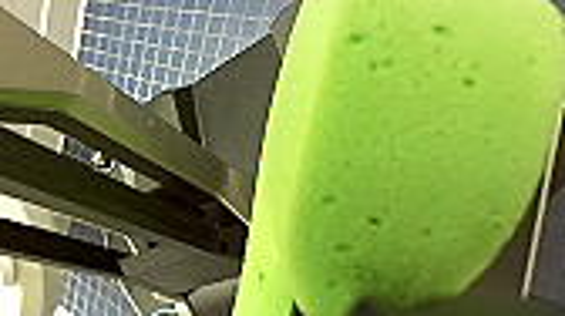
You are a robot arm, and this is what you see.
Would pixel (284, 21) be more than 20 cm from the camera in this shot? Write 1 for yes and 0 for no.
1
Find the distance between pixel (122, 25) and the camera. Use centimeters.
About 89 cm.
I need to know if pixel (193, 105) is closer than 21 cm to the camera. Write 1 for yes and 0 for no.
0
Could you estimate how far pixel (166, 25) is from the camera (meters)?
About 0.82 m.
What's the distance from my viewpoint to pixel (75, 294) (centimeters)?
About 108 cm.
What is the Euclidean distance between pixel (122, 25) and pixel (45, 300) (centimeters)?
About 77 cm.
